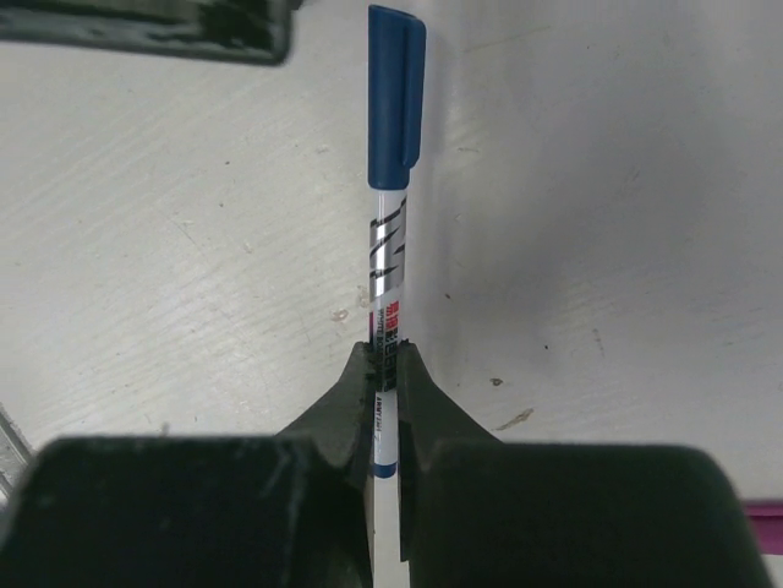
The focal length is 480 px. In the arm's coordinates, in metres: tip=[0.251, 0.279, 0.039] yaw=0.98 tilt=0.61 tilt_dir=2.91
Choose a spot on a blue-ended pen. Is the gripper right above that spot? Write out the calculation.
Blue-ended pen: pixel (398, 33)
Spot straight below the gripper: (403, 329)
Error right in the image ≈ 0.007 m
Error up in the image ≈ 0.087 m
Image right, in the arm's axes = (cos(yaw), sin(yaw)) = (cos(0.98), sin(0.98)) = (0.557, 0.830)
Image up, in the arm's axes = (-sin(yaw), cos(yaw)) = (-0.830, 0.557)
Move = error right × image right + error up × image up = 0.007 × (0.557, 0.830) + 0.087 × (-0.830, 0.557) = (-0.068, 0.054) m
Target = tip + move = (0.251, 0.279) + (-0.068, 0.054) = (0.183, 0.333) m
Length of the move = √((-0.068)² + 0.054²) = 0.087 m
Lined up (within 0.02 m)? 0.087 ≥ 0.02, so no
